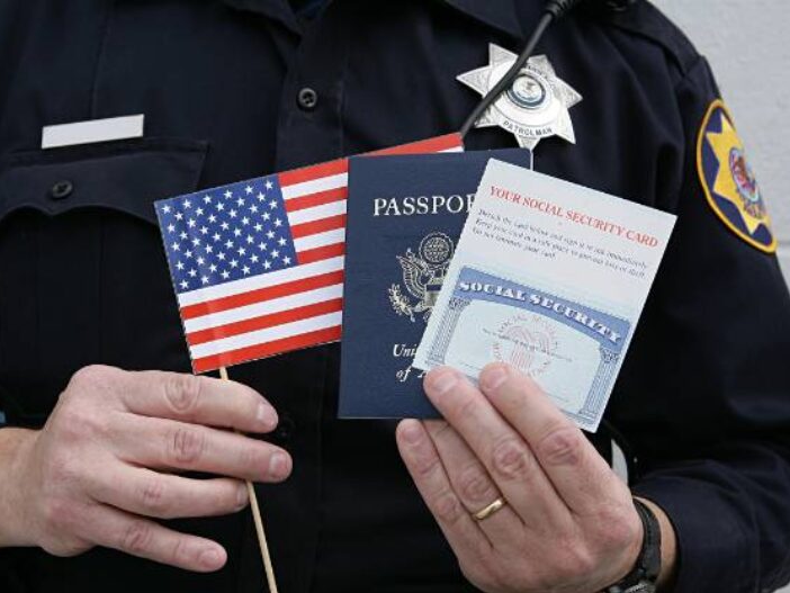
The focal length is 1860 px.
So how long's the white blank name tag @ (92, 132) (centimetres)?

5.6 cm

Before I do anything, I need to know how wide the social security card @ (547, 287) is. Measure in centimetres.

9.4 cm

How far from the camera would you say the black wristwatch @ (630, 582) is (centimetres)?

95.1 cm

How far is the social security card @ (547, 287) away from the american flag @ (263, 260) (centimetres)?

14.9 cm

